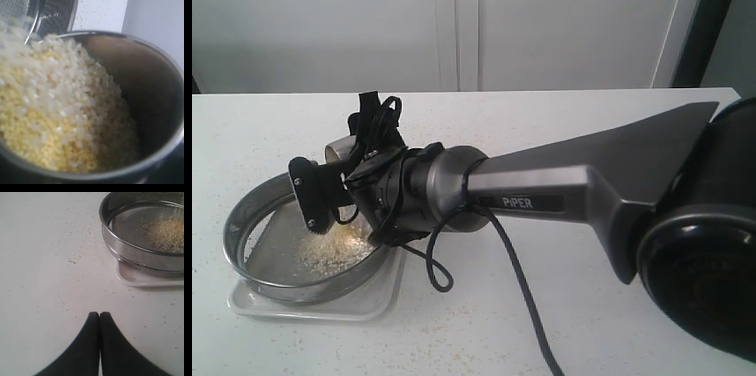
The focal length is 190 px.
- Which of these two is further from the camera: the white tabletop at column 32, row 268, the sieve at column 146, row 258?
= white tabletop
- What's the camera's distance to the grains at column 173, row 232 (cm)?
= 32
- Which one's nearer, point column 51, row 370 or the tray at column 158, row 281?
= point column 51, row 370
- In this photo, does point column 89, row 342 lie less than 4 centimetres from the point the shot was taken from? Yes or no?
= No
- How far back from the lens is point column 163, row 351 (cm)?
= 21
